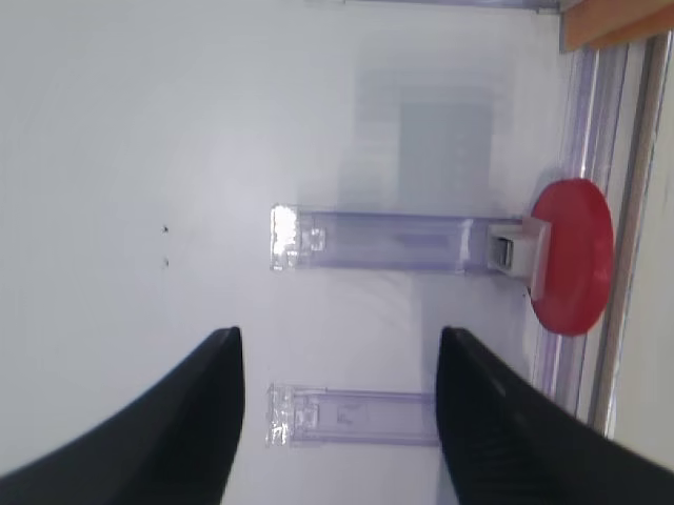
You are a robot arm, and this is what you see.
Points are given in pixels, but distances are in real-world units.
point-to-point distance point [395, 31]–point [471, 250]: 0.13 metres
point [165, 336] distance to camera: 0.31 metres
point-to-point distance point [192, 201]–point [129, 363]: 0.11 metres
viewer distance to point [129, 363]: 0.32 metres
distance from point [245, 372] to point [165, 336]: 0.05 metres
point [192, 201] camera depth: 0.30 metres
